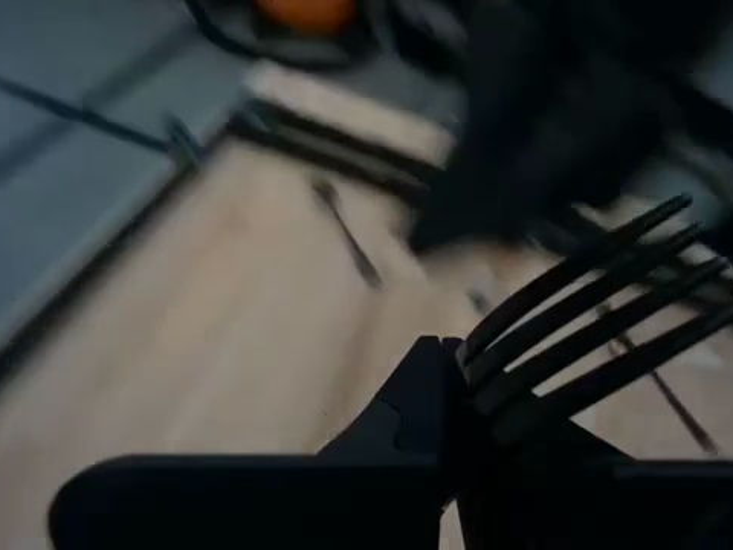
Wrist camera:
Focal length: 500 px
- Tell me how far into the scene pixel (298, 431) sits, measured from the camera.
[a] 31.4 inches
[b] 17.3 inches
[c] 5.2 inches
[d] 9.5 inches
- b
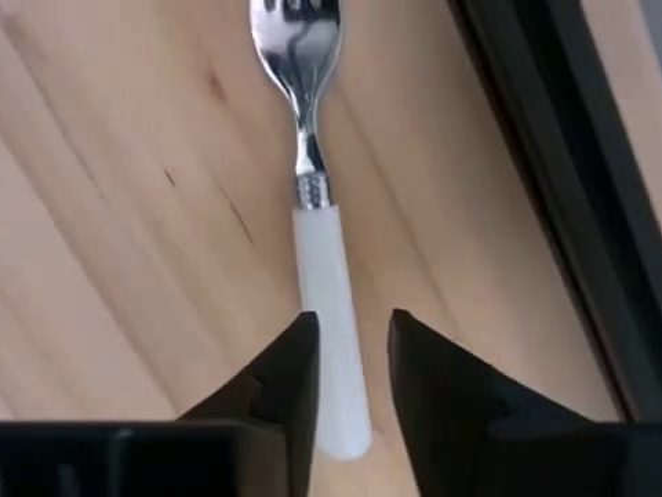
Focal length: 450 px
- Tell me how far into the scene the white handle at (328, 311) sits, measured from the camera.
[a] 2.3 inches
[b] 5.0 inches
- b
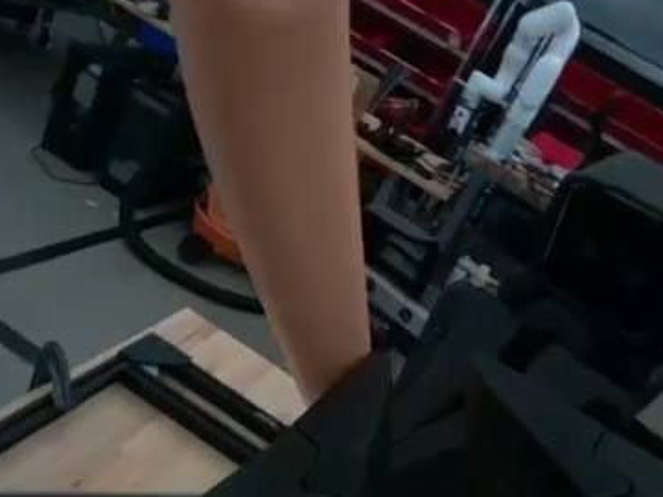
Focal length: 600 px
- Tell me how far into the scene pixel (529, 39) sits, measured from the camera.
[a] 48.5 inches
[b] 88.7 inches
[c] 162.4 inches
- b
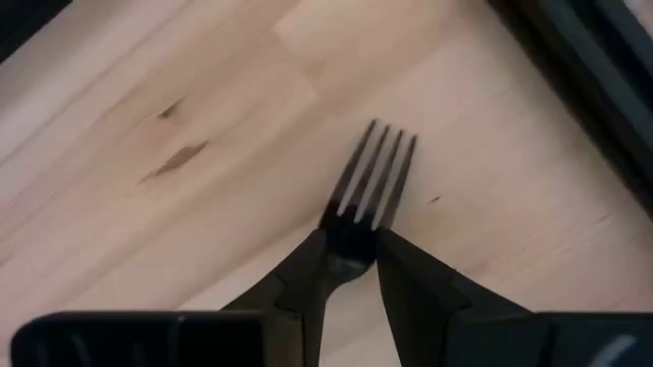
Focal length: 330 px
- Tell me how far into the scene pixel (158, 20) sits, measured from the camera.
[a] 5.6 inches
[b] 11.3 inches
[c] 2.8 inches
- a
